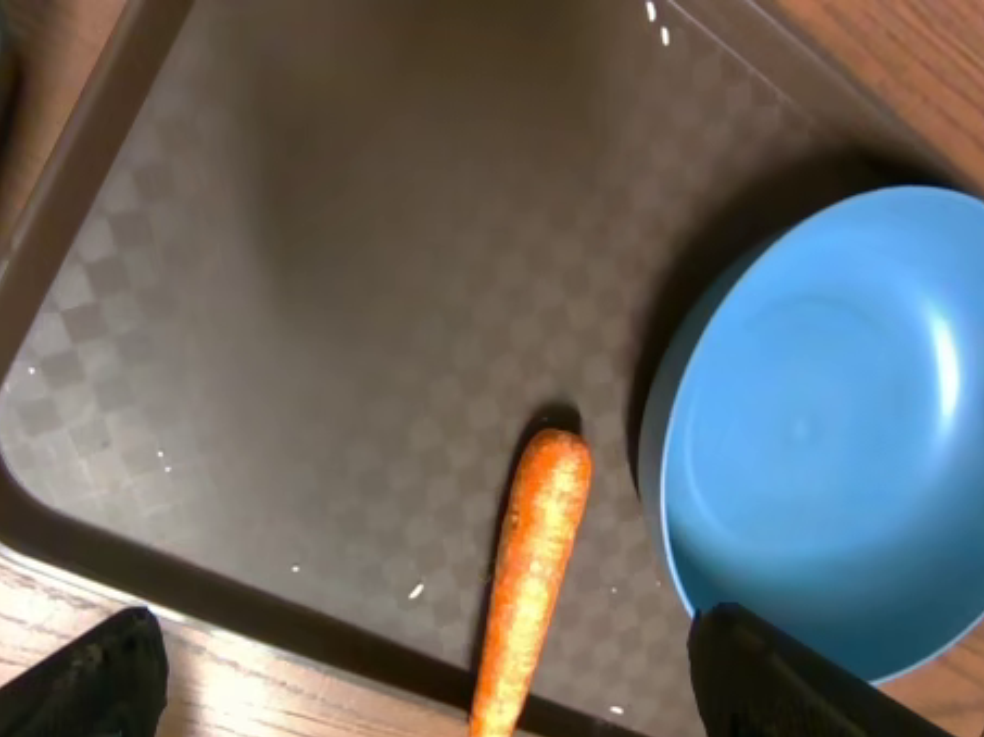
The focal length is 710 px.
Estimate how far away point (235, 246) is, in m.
0.244
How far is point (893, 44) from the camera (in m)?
0.298
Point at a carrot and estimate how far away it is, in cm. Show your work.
Pixel: (524, 592)
Endpoints: (492, 594), (553, 608)
Size in the image = √((553 - 492)² + (608 - 594)²) = 63 px
Physical size ≈ 2.4 cm
Distance = focal length · physical size / size in the image = 710 · 2.4 / 63 = 27.0 cm
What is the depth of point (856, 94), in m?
0.295
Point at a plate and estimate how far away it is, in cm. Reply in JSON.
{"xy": [861, 425], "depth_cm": 32.9}
